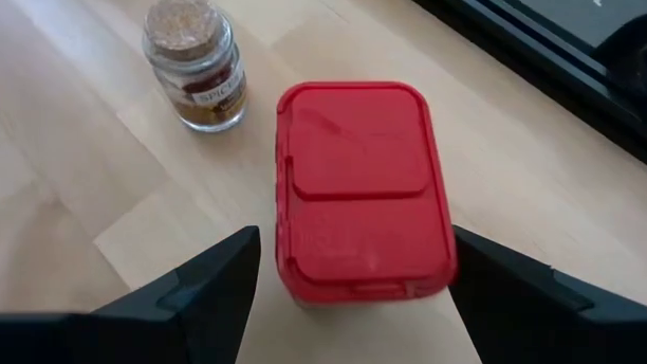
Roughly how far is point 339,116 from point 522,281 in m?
0.06

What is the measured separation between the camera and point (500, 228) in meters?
0.19

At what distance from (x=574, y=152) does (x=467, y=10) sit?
11.4cm

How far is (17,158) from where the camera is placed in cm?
18.3

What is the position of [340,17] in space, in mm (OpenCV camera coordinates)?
(12, -114, 239)

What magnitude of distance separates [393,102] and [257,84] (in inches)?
5.17

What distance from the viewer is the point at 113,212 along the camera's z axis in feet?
0.58

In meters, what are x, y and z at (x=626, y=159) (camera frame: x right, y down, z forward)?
(0.184, -0.014, 0.210)

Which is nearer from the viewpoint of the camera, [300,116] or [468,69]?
[300,116]

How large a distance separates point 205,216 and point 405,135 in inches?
4.74

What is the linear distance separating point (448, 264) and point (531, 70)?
0.20 m

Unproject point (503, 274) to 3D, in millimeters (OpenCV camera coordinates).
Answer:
(40, 21, 77)

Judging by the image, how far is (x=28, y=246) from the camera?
0.17m

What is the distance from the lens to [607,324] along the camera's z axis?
2.11 inches

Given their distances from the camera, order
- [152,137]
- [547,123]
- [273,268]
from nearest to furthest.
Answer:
[273,268], [152,137], [547,123]

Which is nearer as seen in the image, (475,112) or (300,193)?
(300,193)

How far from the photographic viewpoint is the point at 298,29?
23.2 centimetres

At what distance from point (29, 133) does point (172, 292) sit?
0.19m

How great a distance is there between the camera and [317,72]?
0.22 meters

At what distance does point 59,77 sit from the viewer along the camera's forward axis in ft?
0.67

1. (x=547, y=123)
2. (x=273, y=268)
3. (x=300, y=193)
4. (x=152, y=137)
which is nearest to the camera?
(x=300, y=193)

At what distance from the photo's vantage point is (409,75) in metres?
0.22
